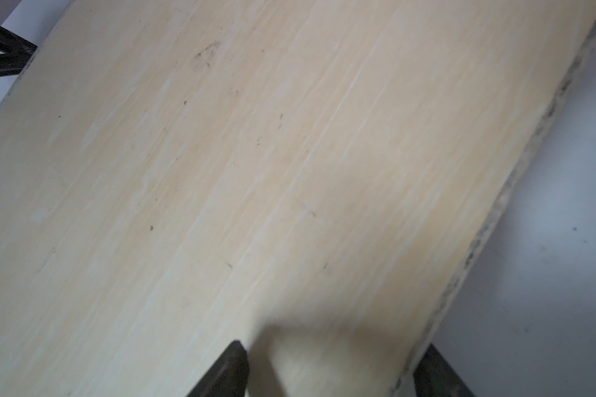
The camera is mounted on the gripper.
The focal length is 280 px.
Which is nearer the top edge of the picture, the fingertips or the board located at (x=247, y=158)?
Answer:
the board located at (x=247, y=158)
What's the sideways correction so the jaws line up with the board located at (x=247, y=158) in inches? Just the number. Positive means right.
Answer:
-1.4
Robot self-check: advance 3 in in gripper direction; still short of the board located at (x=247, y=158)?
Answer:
no
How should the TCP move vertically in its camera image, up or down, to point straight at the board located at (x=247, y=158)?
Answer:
up
